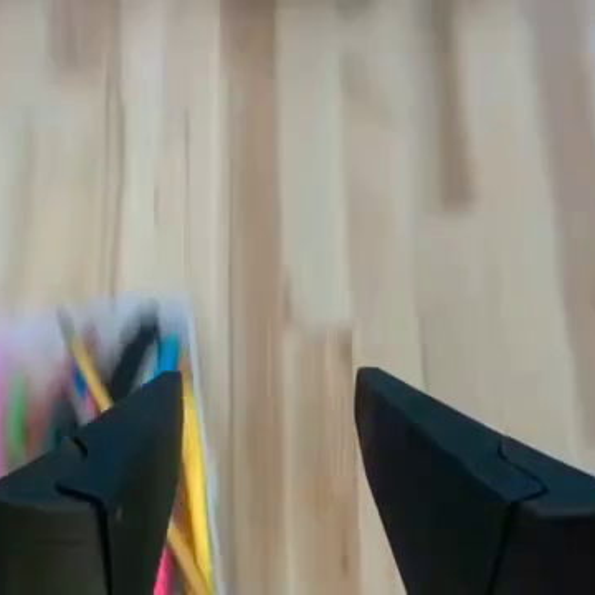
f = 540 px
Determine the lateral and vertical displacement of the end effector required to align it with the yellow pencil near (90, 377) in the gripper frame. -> Left 94mm; down 103mm
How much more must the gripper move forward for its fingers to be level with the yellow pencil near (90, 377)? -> 202mm
